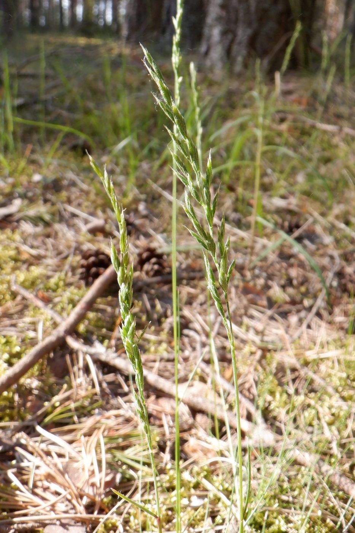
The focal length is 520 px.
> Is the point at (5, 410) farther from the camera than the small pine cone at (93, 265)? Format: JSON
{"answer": false}
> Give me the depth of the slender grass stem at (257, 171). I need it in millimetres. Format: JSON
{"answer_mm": 526}
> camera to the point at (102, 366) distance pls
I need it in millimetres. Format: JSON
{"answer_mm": 433}
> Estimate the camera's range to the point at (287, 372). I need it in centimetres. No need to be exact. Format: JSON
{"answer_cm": 43}
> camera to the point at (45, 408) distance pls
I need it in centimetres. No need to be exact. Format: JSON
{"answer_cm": 39}
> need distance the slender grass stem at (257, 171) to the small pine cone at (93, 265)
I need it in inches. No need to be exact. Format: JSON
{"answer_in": 7}
